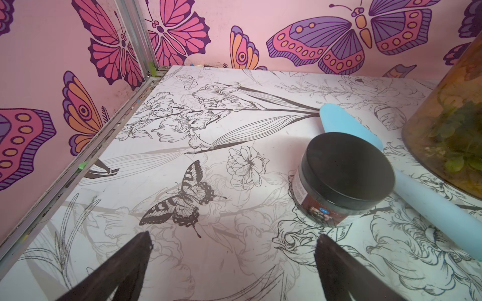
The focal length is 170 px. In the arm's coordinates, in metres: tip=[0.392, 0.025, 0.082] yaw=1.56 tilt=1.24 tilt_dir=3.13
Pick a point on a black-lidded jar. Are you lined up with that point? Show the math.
Black-lidded jar: at (344, 177)
Where the gripper would land if it went straight down: (234, 271)
Error right in the picture ≈ 0.088 m
Error up in the picture ≈ 0.047 m
Picture right, in the arm's axes = (cos(yaw), sin(yaw)) = (cos(1.56), sin(1.56)) = (0.011, 1.000)
Picture up, in the arm's axes = (-sin(yaw), cos(yaw)) = (-1.000, 0.011)
Move = error right × picture right + error up × picture up = 0.088 × (0.011, 1.000) + 0.047 × (-1.000, 0.011) = (-0.046, 0.089) m
Goal = tip + move = (0.392, 0.025) + (-0.046, 0.089) = (0.346, 0.114) m
Length of the move = √((-0.046)² + 0.089²) = 0.100 m
Lined up (within 0.02 m)? 0.100 ≥ 0.02, so no
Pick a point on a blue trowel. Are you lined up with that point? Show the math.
Blue trowel: at (417, 192)
Where the gripper would land if it went straight down: (234, 271)
Error right in the picture ≈ 0.182 m
Error up in the picture ≈ 0.055 m
Picture right, in the arm's axes = (cos(yaw), sin(yaw)) = (cos(1.56), sin(1.56)) = (0.011, 1.000)
Picture up, in the arm's axes = (-sin(yaw), cos(yaw)) = (-1.000, 0.011)
Move = error right × picture right + error up × picture up = 0.182 × (0.011, 1.000) + 0.055 × (-1.000, 0.011) = (-0.053, 0.183) m
Goal = tip + move = (0.392, 0.025) + (-0.053, 0.183) = (0.339, 0.208) m
Length of the move = √((-0.053)² + 0.183²) = 0.191 m
Lined up (within 0.02 m)? 0.191 ≥ 0.02, so no
